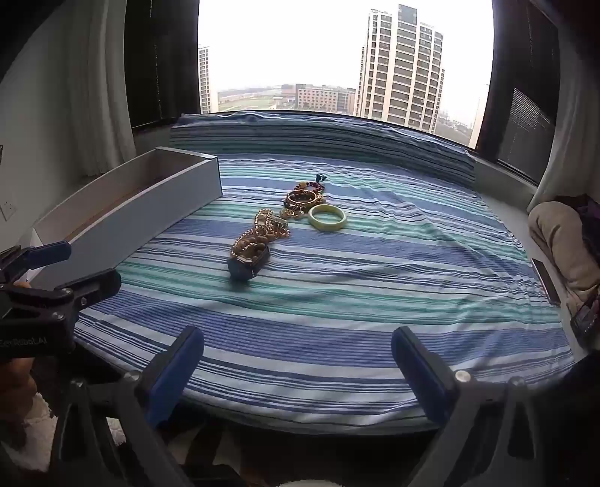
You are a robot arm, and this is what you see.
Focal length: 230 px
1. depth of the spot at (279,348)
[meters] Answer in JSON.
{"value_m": 0.261}
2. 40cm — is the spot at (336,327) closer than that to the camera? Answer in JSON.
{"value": true}
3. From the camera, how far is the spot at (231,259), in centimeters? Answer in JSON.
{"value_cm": 32.2}
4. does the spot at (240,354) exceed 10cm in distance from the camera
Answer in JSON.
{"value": true}
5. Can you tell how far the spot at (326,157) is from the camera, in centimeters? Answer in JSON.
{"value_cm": 72.0}
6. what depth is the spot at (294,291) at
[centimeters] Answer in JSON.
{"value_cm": 32.4}
